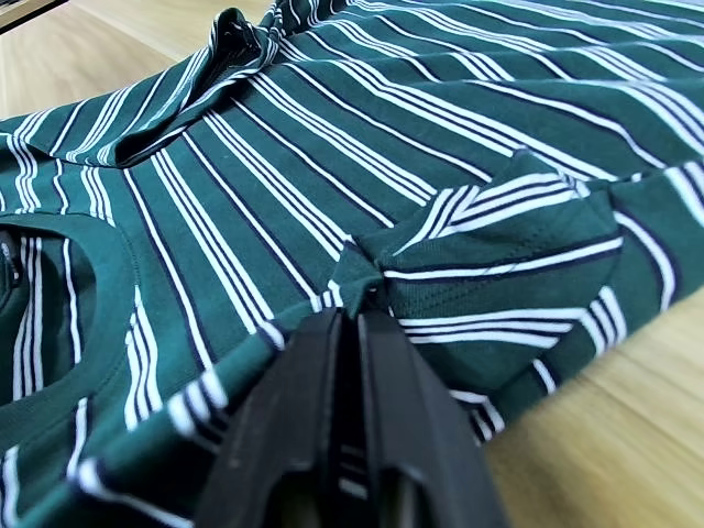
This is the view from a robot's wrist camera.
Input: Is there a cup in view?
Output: No, there is no cup in view.
Input: Point (284, 47) is less than 0.5 m from camera, true? Write 1 for yes and 0 for no.
Output: 1
Input: Is the cloth at (354, 277) less than 0.04 m away from where the picture was taken? Write 1 for yes and 0 for no.
Output: 0
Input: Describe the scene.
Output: A dark green garment with white and navy stripes lies loosely on a light wood-grain surface. A dark two-fingered gripper reaches in from the bottom and is at a fold in the fabric.
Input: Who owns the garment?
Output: The photo can't tell.
Input: distance camera point (308, 284)
Measure in m. Round it. Leave out the unit.
Output: 0.11
Input: What's the camera's distance to point (545, 374)? Measure in m. Round it. Leave out the unit.
Output: 0.09
